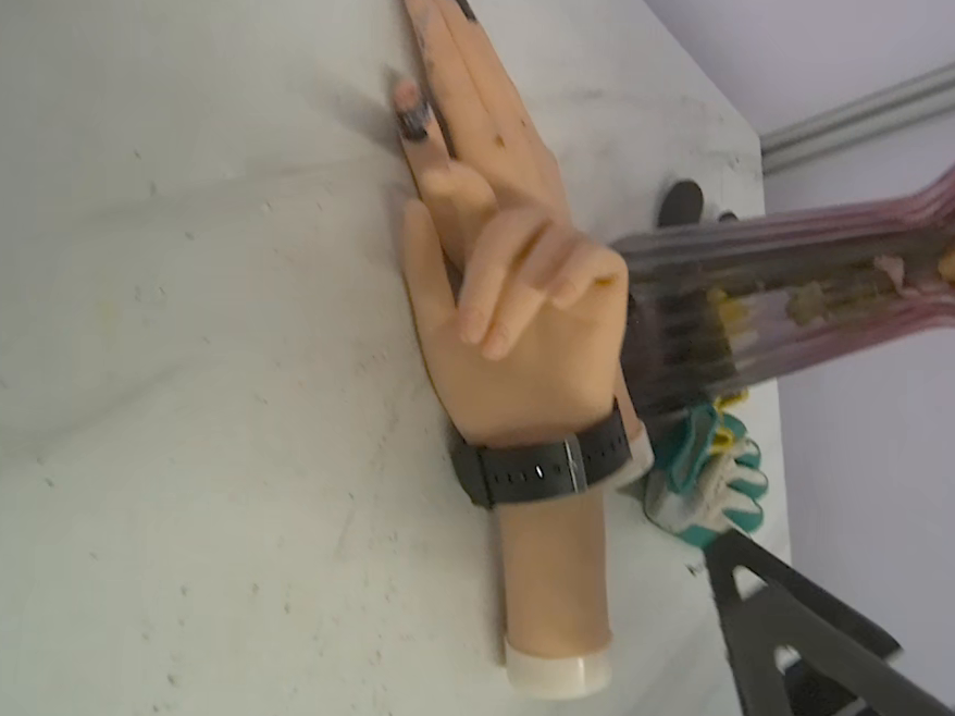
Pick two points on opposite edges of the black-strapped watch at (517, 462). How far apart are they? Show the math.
Actual size: about 7.6 cm
Edge pixels: (455, 473), (627, 445)
Apparent size = sqrt((627 - 455)^2 + (473 - 445)^2) = 174 px
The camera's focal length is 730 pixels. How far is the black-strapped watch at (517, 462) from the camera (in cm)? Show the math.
Depth = focal length * actual size / apparent size = 730 * 7.6 / 174 = 31.9 cm
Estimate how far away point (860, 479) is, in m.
0.695
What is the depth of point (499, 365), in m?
0.298
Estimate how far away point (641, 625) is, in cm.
44.0
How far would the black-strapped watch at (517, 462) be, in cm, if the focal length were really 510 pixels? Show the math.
Depth = focal length * actual size / apparent size = 510 * 7.6 / 174 = 22.3 cm
